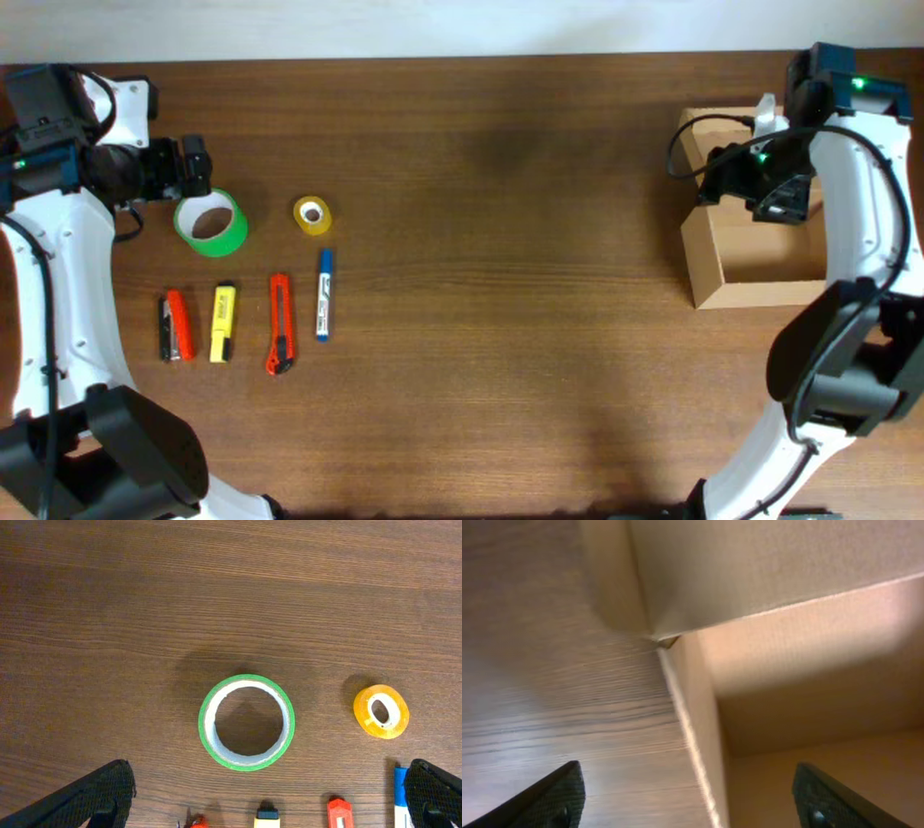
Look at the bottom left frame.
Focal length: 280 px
Question: In gripper-forward terms, how far away is the green roll near (246, 723) from the tips, in cm? Digits only.
Answer: 18.2

Question: Left or right of the claw is the green roll near (246, 723)?
Answer: left

